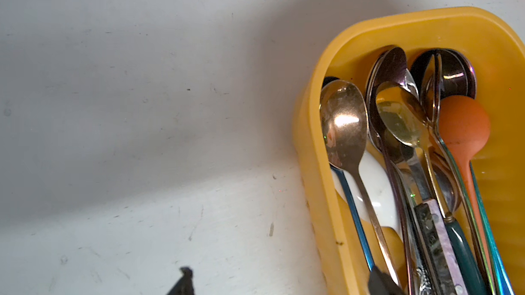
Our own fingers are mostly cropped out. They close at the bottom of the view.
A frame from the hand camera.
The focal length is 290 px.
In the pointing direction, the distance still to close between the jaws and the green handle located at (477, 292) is 0.068 m.
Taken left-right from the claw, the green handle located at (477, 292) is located 0.137 m to the right.
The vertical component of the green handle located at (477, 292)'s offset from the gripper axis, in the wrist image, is 0.101 m down.
